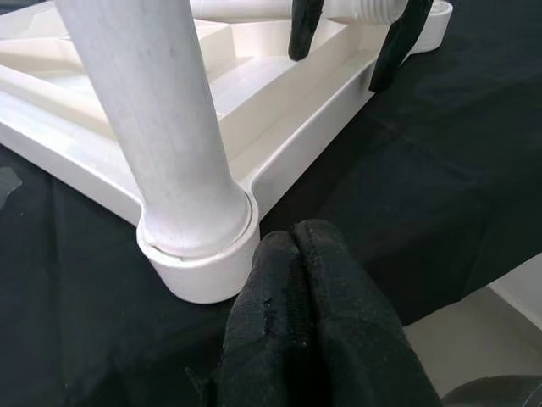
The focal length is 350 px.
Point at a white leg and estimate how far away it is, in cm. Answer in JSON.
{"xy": [138, 46], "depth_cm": 9.9}
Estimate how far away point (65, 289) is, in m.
0.182
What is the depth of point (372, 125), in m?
0.269
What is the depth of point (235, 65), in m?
0.355
